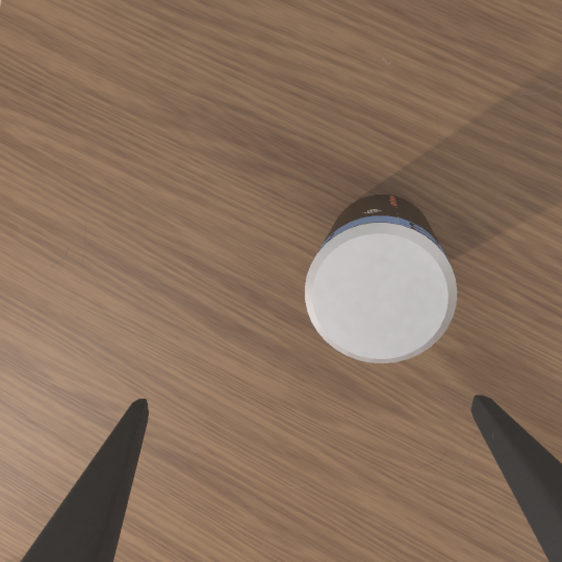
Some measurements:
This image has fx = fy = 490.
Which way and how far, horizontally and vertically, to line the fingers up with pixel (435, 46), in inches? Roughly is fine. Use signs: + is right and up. 4, 2
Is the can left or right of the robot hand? right
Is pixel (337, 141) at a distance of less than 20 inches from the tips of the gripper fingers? yes
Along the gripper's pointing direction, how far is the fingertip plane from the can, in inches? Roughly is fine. 5
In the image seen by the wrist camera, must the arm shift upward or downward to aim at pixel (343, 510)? down
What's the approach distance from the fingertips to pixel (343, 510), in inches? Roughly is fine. 8
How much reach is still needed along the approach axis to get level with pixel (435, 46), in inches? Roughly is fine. 10
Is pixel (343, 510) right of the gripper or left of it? right
